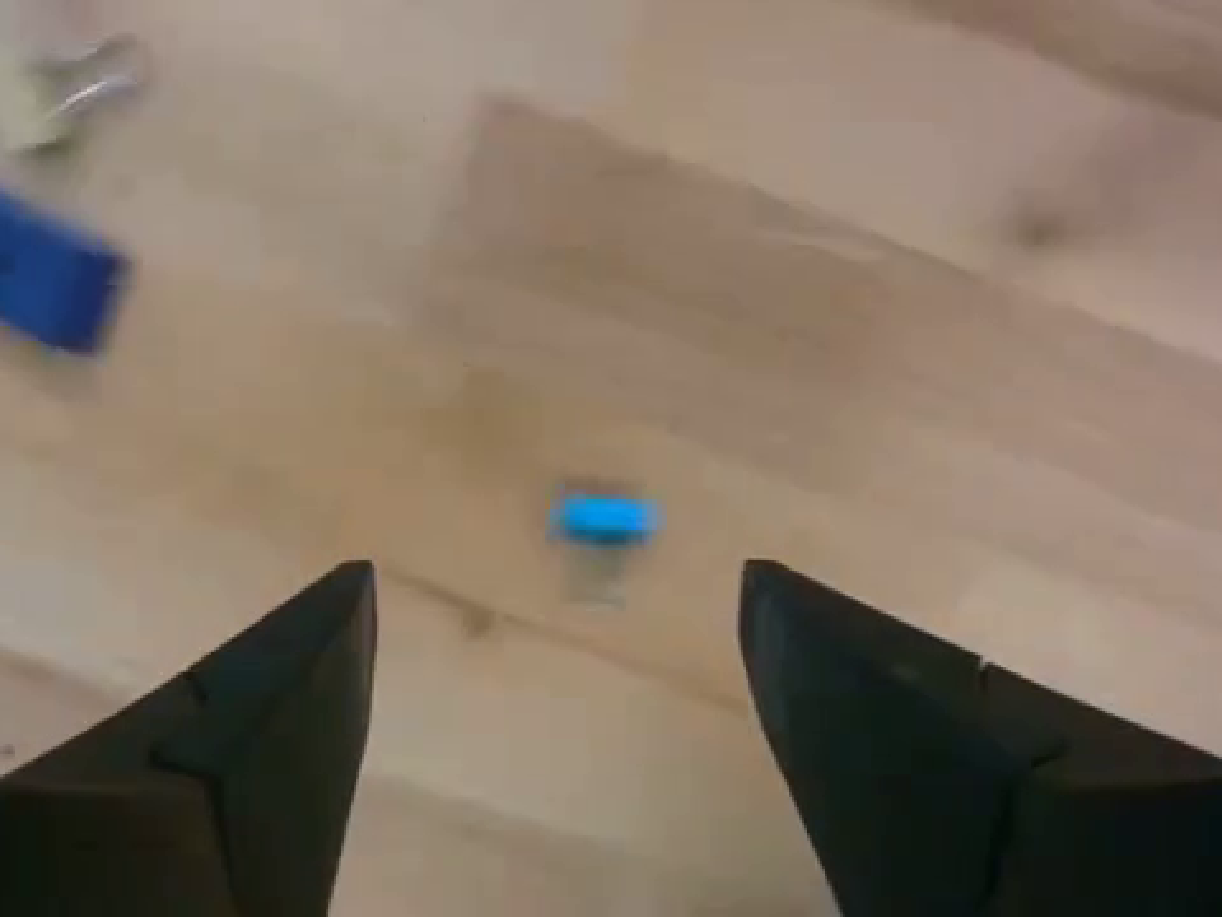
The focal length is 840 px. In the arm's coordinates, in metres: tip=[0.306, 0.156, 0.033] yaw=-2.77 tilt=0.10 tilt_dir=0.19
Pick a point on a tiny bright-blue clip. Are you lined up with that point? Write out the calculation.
Tiny bright-blue clip: at (604, 520)
Spot straight below the gripper: (584, 495)
Offset right in the picture: about 0.004 m
Offset up in the picture: about -0.005 m
Picture right, in the arm's axes = (cos(yaw), sin(yaw)) = (cos(-2.77), sin(-2.77)) = (-0.932, -0.363)
Picture up, in the arm's axes = (-sin(yaw), cos(yaw)) = (0.363, -0.932)
Move = offset right * picture right + offset up * picture up = 0.004 * (-0.932, -0.363) + (-0.005) * (0.363, -0.932) = (-0.006, 0.003) m
Target = tip + move = (0.306, 0.156) + (-0.006, 0.003) = (0.300, 0.159) m
Length of the move = sqrt((-0.006)^2 + 0.003^2) = 0.007 m
Lined up (within 0.02 m)? 0.007 < 0.02, so yes
